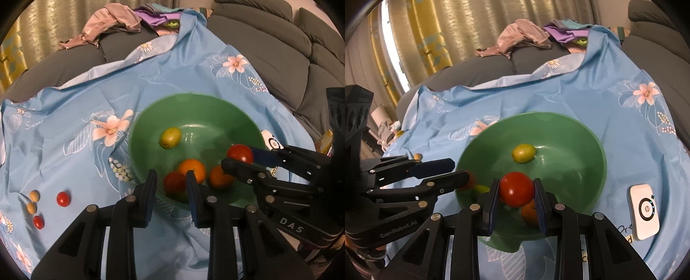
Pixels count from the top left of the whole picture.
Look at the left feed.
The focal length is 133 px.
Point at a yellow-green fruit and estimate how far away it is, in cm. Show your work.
Position in the image: (170, 137)
Opposite edges: (160, 144), (180, 131)
Size in the image = sqrt((180 - 160)^2 + (144 - 131)^2) = 24 px
Physical size: about 4.6 cm
Depth = focal length * physical size / size in the image = 133 * 4.6 / 24 = 25.5 cm
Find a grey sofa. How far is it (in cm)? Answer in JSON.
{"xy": [269, 54], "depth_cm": 41.4}
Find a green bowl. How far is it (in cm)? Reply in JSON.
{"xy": [215, 112], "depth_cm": 24.9}
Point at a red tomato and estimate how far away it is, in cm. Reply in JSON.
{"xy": [174, 182], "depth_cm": 16.6}
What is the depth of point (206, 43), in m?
0.505
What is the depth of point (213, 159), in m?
0.239
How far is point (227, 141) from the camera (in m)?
0.253
